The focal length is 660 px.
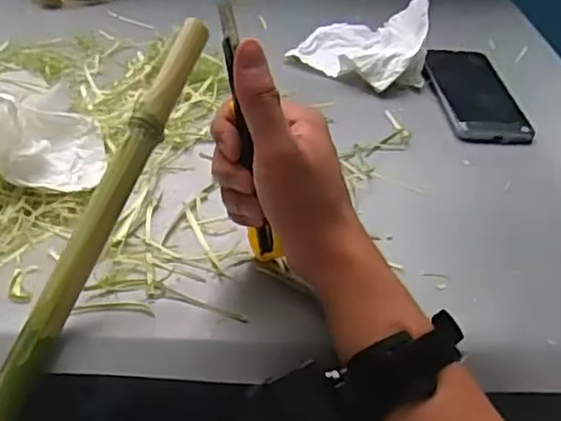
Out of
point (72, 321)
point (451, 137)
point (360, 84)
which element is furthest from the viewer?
point (360, 84)

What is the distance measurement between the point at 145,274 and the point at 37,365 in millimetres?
96

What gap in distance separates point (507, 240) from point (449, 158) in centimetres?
10.9

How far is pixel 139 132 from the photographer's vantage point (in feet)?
1.32

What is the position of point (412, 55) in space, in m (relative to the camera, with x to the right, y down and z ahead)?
(0.131, -0.153, 0.677)

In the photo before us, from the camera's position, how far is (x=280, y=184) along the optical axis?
370mm

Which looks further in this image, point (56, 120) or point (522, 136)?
point (522, 136)

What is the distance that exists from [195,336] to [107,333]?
0.05m

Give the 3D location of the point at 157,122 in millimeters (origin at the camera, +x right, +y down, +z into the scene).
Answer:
(-76, -53, 409)

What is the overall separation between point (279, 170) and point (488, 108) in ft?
1.12

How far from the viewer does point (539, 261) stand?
49.8 centimetres

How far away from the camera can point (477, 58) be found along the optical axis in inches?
28.75

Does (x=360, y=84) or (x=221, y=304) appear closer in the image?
(x=221, y=304)

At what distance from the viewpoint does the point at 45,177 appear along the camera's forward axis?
1.571ft

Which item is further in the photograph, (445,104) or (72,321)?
(445,104)

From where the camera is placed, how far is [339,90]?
668 millimetres

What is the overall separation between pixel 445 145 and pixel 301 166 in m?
0.28

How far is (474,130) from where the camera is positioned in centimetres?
62.0

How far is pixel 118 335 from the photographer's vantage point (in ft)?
1.25

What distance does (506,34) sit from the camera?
79.5 cm

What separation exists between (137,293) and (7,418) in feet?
0.35

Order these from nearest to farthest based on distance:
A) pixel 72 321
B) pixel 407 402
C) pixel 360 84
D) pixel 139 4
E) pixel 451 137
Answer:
pixel 407 402 < pixel 72 321 < pixel 451 137 < pixel 360 84 < pixel 139 4

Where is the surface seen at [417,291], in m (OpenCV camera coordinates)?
(0.093, 0.056, 0.448)
